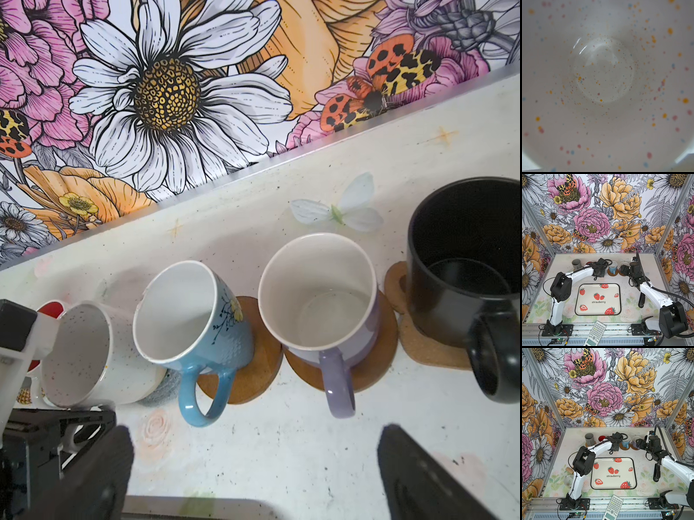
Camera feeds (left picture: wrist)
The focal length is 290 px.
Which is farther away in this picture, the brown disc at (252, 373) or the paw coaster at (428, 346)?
brown disc
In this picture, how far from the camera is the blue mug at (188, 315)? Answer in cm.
28.8
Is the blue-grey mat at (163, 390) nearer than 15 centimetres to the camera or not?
No.
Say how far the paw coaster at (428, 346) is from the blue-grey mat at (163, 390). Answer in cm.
27.6
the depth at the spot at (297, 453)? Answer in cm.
25.0
